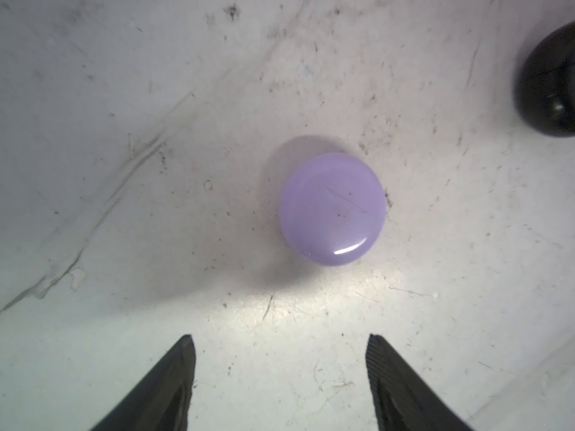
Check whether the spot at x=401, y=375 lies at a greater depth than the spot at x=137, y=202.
no
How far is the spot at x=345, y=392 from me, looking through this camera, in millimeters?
The distance between the lens and the spot at x=345, y=392 is 147 millimetres.
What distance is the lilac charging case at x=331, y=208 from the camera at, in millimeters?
Seen from the camera, the lilac charging case at x=331, y=208 lies at a depth of 106 millimetres.
